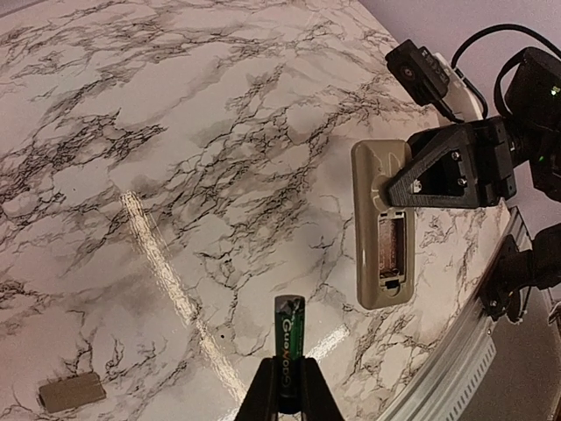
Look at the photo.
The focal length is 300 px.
What's the camera depth reading for the marble table at <220, 132>? Tell me briefly. Answer: Somewhere near 30.2 cm.
Please report the distance between the lens and the loose battery cover at <73, 391>. Tell me briefly. Answer: Somewhere near 16.8 cm.
The remote control at <372, 264> closer than 40 cm to the lens? Write 1 for yes and 0 for no. Answer: 1
Find the distance between the aluminium rail at <447, 369> and the camera. Tell me briefly. Answer: Maybe 32.0 cm.
is the surface at <436, 397> behind the surface at <521, 196> depth-wise
Write 1 for yes and 0 for no. Answer: 0
